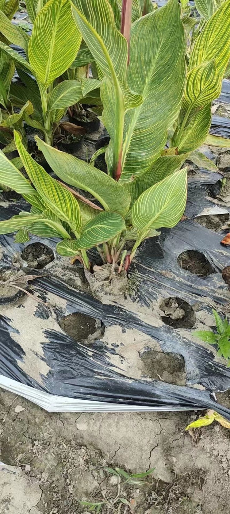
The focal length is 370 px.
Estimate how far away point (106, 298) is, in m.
1.022
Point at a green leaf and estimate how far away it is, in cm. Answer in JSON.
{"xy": [51, 190], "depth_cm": 78.2}
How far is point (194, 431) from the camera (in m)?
0.884
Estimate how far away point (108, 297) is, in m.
1.022
